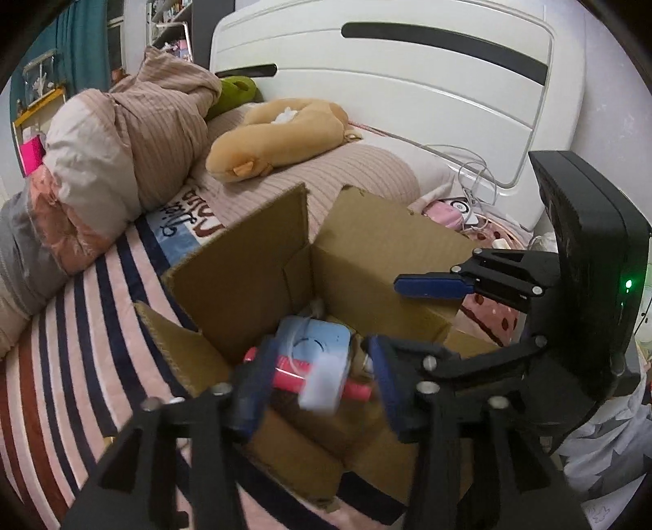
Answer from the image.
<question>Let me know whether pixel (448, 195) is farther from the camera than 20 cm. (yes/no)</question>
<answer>yes</answer>
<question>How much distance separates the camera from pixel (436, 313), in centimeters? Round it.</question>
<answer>Roughly 19 cm from the viewpoint.</answer>
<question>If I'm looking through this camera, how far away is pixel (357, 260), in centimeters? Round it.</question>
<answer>The depth is 22 cm.</answer>
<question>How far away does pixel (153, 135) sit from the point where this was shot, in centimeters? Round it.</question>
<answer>Maybe 34 cm.</answer>
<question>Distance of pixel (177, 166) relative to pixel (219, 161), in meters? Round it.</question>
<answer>roughly 0.18 m</answer>
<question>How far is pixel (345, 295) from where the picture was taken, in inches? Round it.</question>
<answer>I'd say 10 in.</answer>
